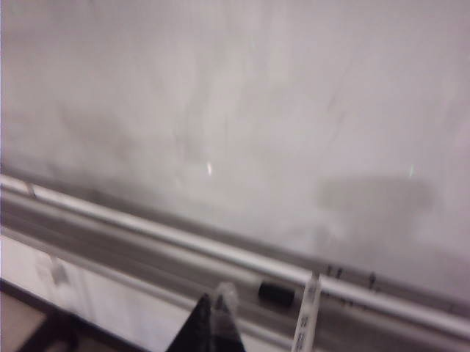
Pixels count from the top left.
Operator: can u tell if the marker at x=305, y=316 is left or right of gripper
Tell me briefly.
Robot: Relative to the end effector, the marker at x=305, y=316 falls on the right.
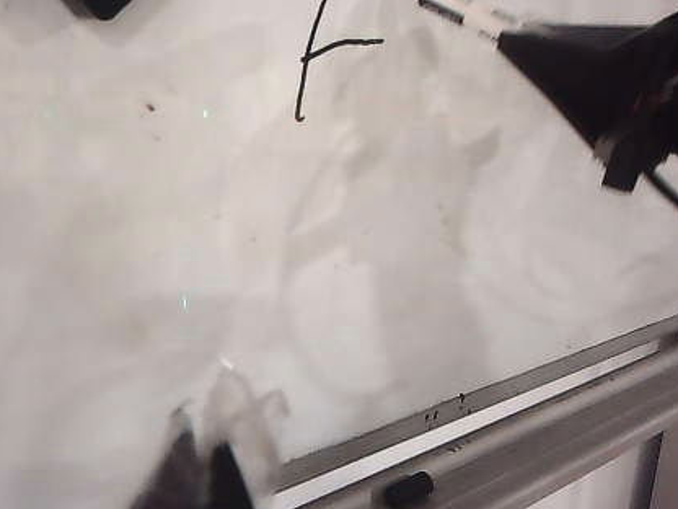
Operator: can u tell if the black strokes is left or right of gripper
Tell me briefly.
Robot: Relative to the end effector, the black strokes falls on the right.
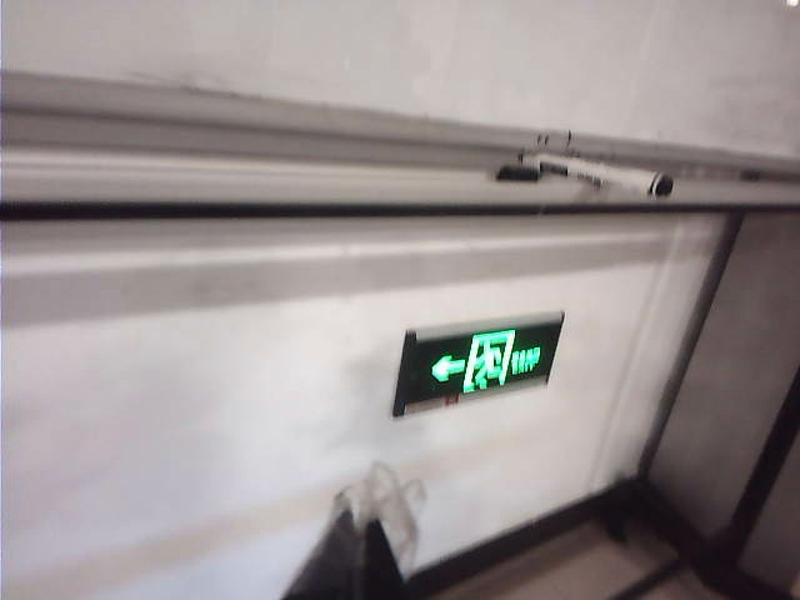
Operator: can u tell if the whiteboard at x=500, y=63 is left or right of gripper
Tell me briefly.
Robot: Relative to the end effector, the whiteboard at x=500, y=63 falls on the right.
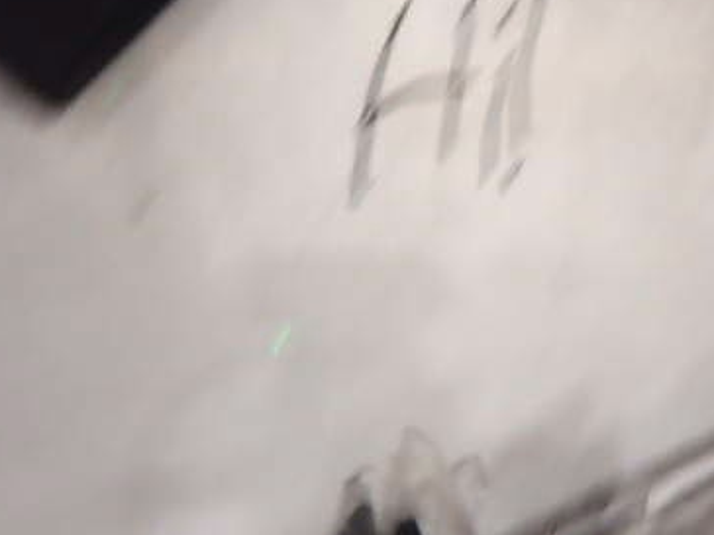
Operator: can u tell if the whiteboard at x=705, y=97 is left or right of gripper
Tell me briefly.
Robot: Relative to the end effector, the whiteboard at x=705, y=97 falls on the right.
